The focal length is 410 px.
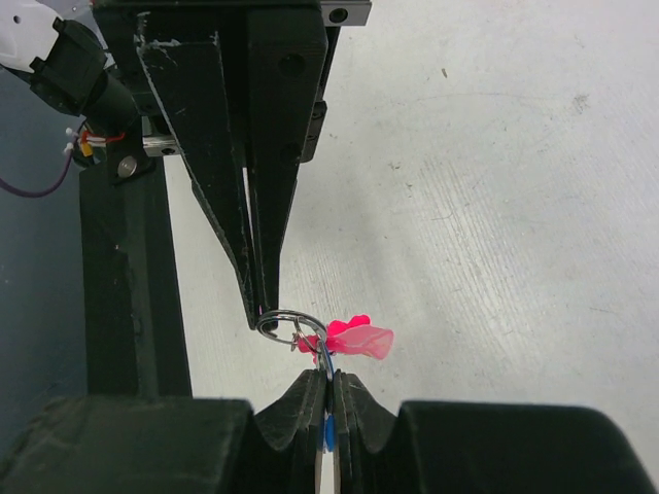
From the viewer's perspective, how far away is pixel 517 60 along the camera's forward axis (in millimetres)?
364

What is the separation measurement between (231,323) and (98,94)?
30.9cm

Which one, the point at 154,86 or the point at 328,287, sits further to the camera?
the point at 328,287

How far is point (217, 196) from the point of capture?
0.461 ft

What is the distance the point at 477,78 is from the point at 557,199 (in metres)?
0.137

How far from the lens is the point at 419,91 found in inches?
15.61

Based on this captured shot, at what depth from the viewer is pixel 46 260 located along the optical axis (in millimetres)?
503

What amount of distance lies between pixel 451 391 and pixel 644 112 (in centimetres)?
26.5

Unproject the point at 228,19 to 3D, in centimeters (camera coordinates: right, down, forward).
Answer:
(-2.7, -6.1, 10.8)

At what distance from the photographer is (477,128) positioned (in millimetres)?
365

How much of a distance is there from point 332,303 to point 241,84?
28.2 cm

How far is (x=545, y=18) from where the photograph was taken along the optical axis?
36.2 centimetres

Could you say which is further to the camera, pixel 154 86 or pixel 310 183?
pixel 310 183

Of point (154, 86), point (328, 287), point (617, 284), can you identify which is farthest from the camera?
point (328, 287)

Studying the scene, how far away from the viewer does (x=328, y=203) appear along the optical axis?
411 millimetres

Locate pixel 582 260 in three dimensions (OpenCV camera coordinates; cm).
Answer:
(19.5, 1.2, 30.7)

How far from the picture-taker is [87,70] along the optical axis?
438mm
